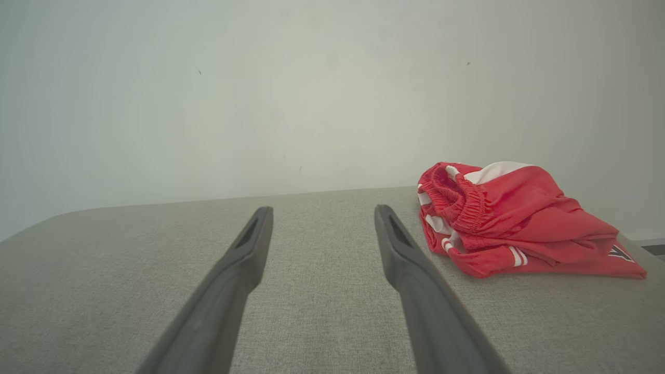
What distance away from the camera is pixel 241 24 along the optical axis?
515 millimetres

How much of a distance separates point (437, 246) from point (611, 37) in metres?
0.63

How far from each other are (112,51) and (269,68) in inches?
14.09

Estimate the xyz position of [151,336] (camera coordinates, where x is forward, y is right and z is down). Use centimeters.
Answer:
(22.3, -16.3, 11.6)

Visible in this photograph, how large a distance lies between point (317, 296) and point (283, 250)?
0.285 feet

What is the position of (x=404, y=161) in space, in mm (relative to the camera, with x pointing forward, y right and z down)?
(617, 173, -109)

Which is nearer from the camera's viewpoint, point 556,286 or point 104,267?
point 556,286

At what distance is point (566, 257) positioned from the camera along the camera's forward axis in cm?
23.5

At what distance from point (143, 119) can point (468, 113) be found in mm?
761

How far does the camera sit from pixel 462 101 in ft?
1.82

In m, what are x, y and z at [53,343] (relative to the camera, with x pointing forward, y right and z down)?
(0.222, -0.262, 0.128)

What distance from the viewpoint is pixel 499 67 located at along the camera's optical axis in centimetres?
52.2

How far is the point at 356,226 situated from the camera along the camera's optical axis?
349 millimetres

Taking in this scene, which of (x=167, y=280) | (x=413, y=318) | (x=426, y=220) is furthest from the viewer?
(x=426, y=220)

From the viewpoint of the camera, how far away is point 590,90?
0.53m

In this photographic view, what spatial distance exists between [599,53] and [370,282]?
0.69 meters

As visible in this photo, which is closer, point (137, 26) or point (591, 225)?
point (591, 225)

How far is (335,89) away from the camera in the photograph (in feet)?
1.83

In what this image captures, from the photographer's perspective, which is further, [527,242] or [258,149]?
[258,149]

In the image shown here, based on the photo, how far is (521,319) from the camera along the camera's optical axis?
0.21 metres

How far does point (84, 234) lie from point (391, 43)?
2.125ft

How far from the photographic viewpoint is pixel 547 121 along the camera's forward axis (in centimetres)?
55.9

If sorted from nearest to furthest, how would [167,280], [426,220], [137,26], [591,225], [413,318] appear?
[413,318], [591,225], [167,280], [426,220], [137,26]
